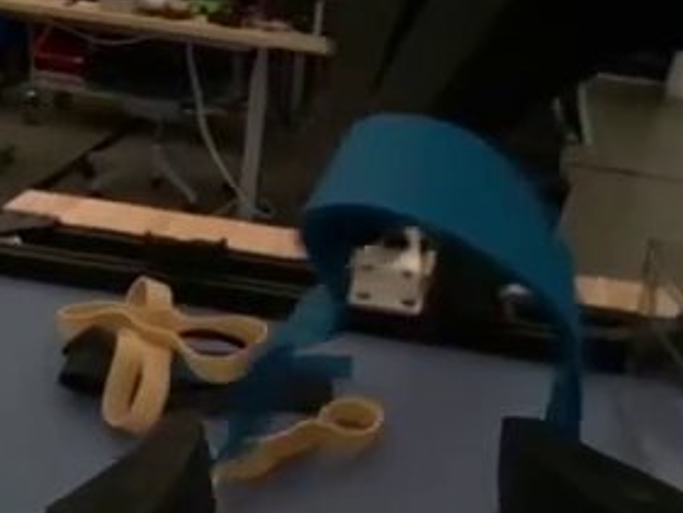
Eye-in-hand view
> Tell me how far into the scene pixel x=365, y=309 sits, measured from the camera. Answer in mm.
approximately 551 mm
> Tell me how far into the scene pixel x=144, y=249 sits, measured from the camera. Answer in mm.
approximately 592 mm
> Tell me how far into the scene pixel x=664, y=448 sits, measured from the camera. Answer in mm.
approximately 469 mm
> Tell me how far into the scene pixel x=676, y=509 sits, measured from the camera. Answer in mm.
approximately 77 mm
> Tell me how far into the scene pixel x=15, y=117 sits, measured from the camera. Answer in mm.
approximately 3757 mm
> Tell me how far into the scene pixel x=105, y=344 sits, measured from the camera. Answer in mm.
approximately 441 mm
